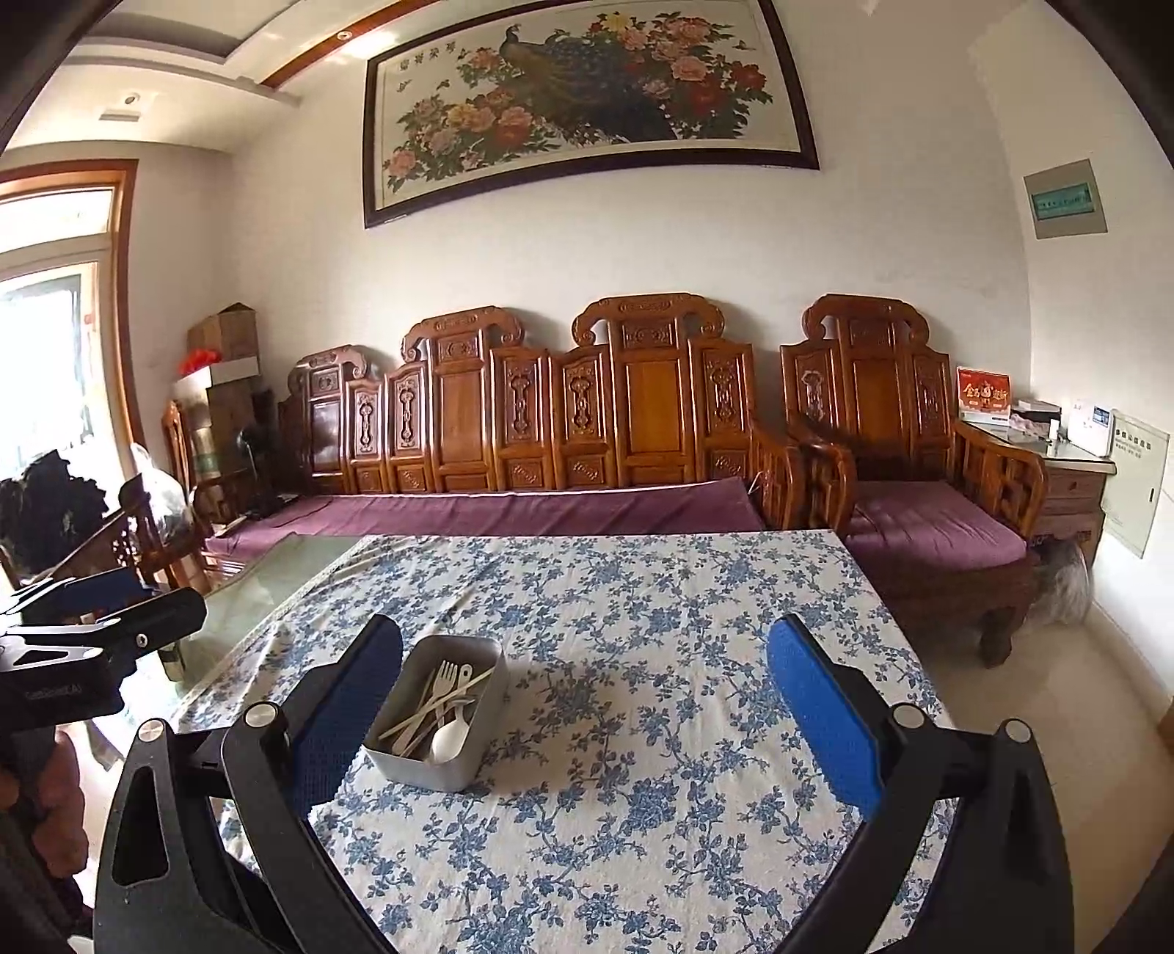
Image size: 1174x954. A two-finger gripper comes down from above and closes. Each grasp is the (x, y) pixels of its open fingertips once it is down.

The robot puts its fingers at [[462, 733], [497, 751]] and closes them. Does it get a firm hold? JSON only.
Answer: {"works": true}

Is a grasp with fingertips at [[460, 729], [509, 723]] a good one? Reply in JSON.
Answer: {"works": true}

